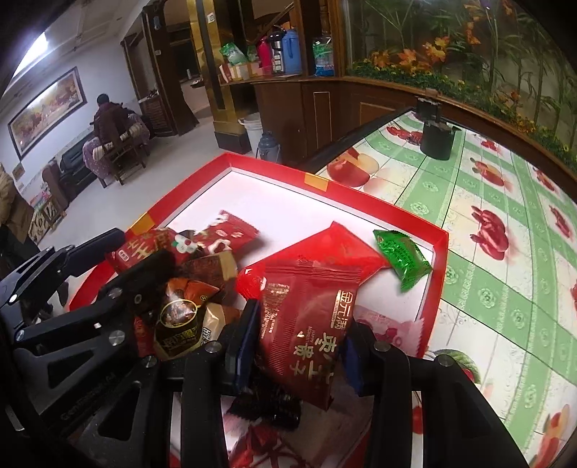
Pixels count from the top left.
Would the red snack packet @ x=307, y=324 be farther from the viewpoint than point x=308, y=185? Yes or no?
no
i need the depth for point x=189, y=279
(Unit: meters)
0.121 meters
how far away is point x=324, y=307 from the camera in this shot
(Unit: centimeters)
9.7 centimeters
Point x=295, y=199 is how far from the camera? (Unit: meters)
0.220 meters
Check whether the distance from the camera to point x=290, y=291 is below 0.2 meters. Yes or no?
yes
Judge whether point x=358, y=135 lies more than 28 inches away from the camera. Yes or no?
no
